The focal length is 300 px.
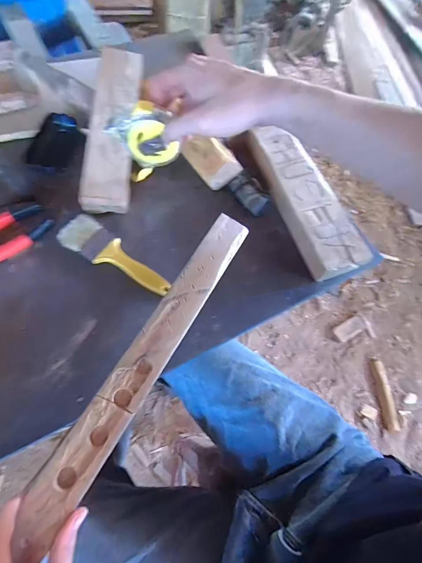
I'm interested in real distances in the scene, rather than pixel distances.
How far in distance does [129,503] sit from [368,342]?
97.3 cm

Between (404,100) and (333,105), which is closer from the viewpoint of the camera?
(333,105)

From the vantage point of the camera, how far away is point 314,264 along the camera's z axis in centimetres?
41.1

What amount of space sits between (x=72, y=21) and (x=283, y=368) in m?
1.151

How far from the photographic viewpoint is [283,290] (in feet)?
1.342

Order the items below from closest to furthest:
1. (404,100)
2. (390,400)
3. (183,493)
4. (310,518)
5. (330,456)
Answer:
(310,518) < (330,456) < (183,493) < (390,400) < (404,100)

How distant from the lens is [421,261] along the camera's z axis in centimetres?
128.4

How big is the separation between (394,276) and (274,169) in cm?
106.6

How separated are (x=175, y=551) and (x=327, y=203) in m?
0.543

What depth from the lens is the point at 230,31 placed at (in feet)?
3.938

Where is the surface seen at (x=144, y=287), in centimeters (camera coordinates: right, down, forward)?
(-8.5, 0.8, 39.0)

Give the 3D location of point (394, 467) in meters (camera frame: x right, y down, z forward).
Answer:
(0.256, 0.259, 0.425)

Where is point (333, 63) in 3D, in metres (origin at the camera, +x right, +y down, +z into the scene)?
(0.685, -1.218, 1.701)

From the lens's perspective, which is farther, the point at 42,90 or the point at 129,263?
the point at 42,90

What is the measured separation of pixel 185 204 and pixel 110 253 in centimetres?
13.8

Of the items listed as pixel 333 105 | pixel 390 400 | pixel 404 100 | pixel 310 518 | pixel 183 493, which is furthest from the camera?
pixel 404 100

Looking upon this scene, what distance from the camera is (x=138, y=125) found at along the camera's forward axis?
33.1cm

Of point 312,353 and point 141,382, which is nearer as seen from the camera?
point 141,382

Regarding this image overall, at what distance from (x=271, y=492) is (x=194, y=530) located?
0.139m

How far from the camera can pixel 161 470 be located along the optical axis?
928 millimetres

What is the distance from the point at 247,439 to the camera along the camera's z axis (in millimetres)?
462

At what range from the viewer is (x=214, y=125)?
302 mm

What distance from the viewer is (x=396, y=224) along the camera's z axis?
1.419 metres
